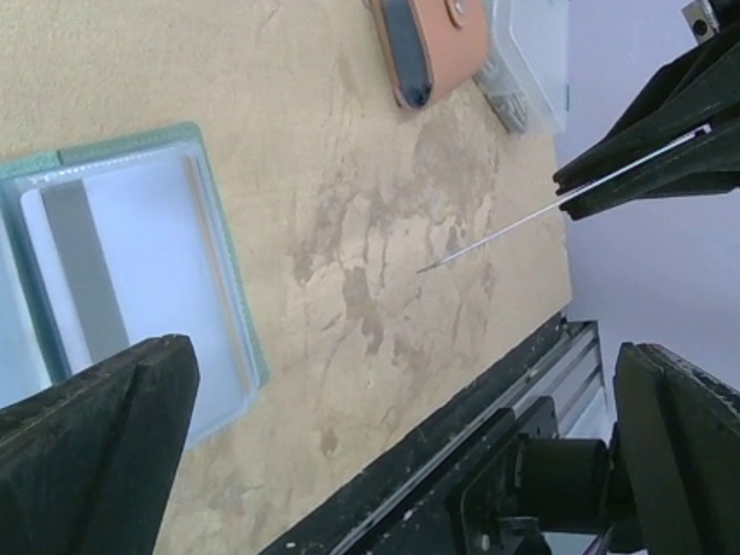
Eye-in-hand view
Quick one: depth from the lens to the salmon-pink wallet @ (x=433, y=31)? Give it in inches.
Roughly 16.3 inches from the viewpoint.

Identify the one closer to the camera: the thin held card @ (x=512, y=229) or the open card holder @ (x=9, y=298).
The open card holder is nearer.

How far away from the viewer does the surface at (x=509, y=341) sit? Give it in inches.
Around 22.4 inches.

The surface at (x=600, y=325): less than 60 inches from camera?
yes

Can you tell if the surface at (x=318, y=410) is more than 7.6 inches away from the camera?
yes

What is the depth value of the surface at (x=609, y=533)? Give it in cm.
It's roughly 47.2 centimetres from the lens.

